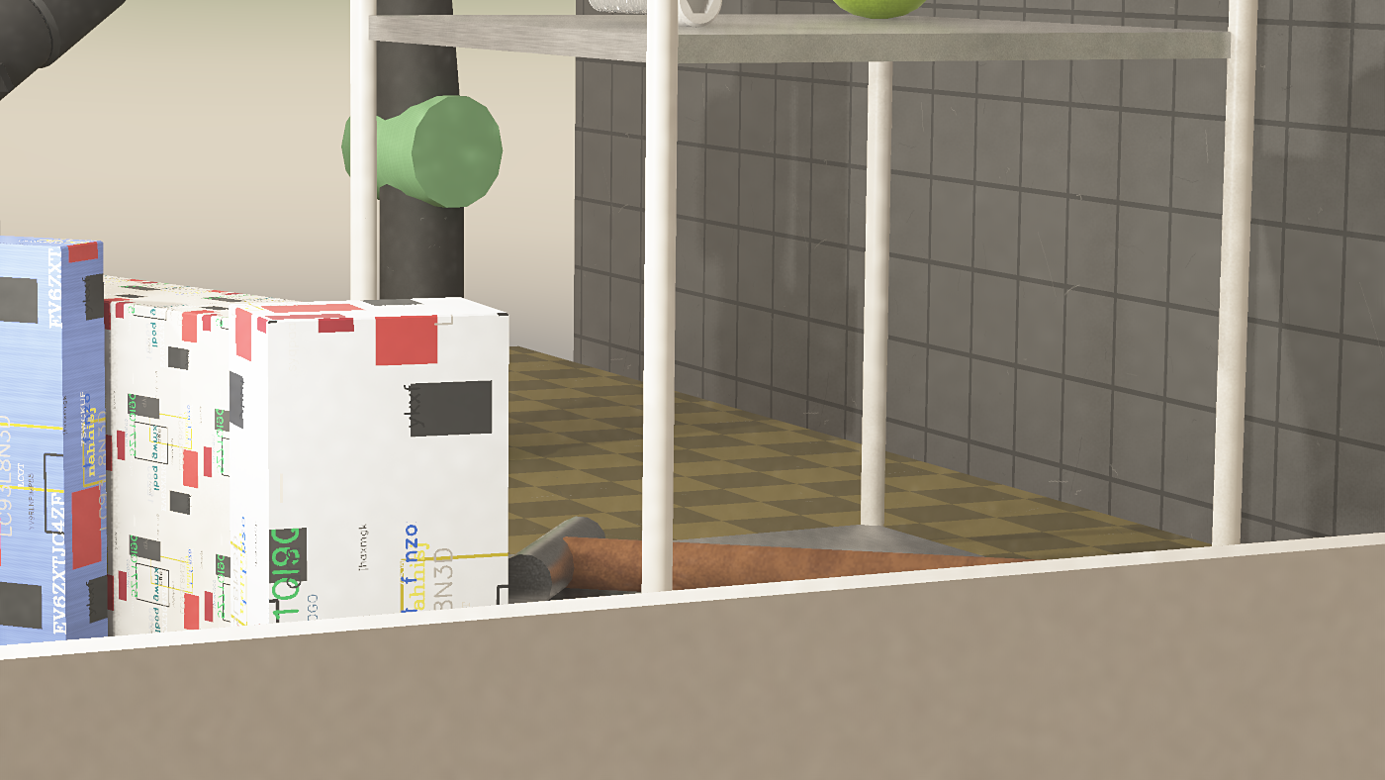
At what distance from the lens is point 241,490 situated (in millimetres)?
1417

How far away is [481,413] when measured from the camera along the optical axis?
1405 millimetres

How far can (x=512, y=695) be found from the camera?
3.612 ft

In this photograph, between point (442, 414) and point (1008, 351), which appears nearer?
point (442, 414)

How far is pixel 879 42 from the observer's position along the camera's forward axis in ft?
4.813

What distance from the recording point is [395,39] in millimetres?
1653

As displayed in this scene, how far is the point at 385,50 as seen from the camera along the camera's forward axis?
2103 millimetres

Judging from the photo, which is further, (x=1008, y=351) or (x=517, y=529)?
(x=1008, y=351)

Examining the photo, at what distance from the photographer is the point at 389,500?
4.578ft

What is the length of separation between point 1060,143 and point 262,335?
839mm

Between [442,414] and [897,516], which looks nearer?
[442,414]

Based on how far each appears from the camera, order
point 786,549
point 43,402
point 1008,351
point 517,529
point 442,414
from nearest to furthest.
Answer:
point 442,414 → point 43,402 → point 786,549 → point 517,529 → point 1008,351

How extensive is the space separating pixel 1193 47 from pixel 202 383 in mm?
470

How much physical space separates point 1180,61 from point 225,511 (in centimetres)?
73.1

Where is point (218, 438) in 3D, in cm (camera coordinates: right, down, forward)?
(-20.7, 2.1, 149.1)

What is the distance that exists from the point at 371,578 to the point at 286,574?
36 millimetres

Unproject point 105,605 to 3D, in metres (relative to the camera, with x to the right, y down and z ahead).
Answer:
(-0.266, 0.097, 1.549)

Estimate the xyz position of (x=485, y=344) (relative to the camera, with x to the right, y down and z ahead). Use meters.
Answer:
(-0.085, -0.018, 1.402)

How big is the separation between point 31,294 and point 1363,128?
733mm

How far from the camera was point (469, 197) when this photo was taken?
2.118m

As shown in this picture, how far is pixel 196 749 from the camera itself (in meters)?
1.056

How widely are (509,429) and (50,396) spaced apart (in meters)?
0.796

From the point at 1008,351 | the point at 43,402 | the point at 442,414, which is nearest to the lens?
the point at 442,414
